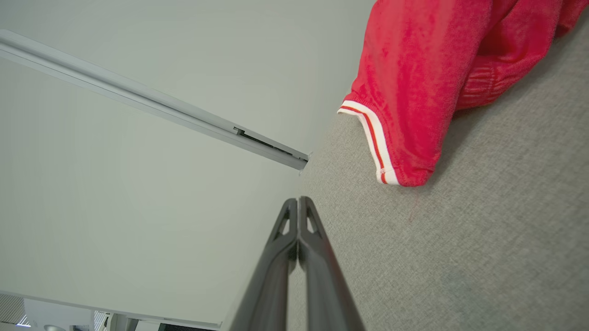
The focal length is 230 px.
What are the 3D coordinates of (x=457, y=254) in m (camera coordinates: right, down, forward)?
(0.103, 0.056, 0.139)

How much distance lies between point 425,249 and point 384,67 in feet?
0.443

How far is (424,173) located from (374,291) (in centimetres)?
10.4

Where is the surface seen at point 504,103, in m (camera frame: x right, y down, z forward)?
(0.144, -0.042, 0.149)

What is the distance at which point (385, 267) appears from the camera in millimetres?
184

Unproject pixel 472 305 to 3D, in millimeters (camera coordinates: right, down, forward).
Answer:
(100, 78, 122)

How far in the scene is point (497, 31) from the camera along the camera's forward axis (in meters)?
0.123

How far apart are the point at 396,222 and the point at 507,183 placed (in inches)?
3.27

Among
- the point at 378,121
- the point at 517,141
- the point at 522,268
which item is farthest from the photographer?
the point at 378,121

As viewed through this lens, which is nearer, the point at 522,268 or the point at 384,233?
the point at 522,268

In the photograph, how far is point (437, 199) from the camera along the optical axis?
6.57 inches

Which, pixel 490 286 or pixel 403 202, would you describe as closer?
pixel 490 286

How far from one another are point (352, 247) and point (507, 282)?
0.428 ft

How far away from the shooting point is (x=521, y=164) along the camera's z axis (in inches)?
5.01

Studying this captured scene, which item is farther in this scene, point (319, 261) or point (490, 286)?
point (490, 286)

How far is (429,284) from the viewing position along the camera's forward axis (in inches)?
5.80

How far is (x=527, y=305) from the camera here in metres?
0.101

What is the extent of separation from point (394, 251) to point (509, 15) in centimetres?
17.0

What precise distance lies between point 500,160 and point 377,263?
0.118 metres

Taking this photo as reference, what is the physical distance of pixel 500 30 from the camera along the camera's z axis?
122mm

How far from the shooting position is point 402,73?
0.151m

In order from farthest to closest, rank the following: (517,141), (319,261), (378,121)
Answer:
(378,121), (517,141), (319,261)

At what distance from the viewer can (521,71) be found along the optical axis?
0.119 m
